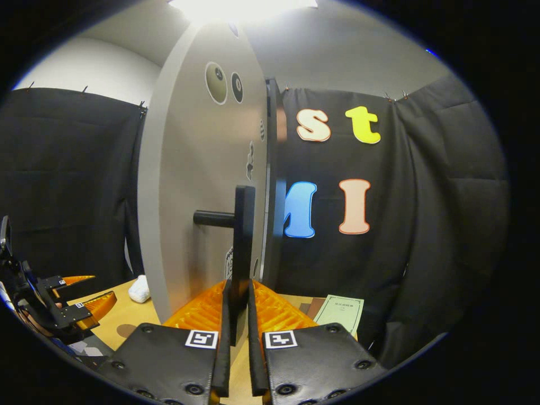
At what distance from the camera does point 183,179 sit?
0.089m

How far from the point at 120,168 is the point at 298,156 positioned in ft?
3.207

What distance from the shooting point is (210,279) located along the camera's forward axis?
0.120 metres

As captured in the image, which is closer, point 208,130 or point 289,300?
point 208,130

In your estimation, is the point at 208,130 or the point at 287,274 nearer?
the point at 208,130

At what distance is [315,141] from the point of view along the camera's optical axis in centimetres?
82.4

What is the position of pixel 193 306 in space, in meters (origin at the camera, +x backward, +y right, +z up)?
(-0.081, -0.041, -0.069)

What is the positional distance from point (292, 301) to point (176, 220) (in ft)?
2.688

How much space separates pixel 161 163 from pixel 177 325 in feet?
0.298

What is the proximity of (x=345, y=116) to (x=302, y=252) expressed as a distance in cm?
82.0

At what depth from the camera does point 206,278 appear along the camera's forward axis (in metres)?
0.114

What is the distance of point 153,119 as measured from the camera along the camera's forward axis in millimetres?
66

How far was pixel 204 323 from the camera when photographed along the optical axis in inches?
2.58

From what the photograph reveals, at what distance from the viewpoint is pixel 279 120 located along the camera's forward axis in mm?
400

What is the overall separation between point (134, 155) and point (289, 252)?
3.349 ft

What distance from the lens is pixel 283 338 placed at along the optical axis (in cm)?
5.5

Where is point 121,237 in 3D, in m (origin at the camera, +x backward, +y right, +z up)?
(-0.715, -0.799, -0.216)

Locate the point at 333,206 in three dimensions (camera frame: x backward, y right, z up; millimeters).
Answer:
(-800, 297, -21)

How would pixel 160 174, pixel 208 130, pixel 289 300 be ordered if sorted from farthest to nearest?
pixel 289 300 > pixel 208 130 > pixel 160 174

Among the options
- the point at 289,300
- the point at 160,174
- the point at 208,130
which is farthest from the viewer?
the point at 289,300

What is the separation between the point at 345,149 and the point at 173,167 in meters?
0.879

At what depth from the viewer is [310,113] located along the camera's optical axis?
2.738 ft
